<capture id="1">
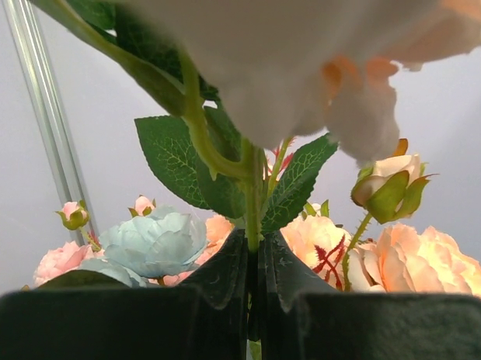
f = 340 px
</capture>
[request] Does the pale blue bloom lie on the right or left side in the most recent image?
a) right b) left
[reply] b) left
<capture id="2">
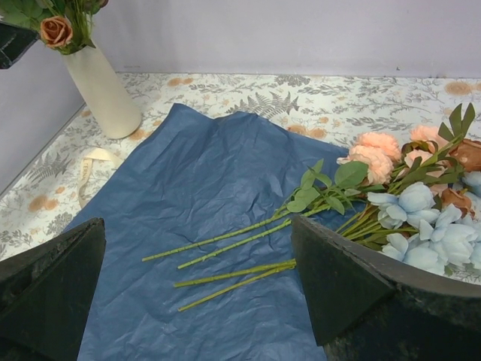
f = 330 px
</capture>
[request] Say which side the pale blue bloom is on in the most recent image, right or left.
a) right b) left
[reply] a) right
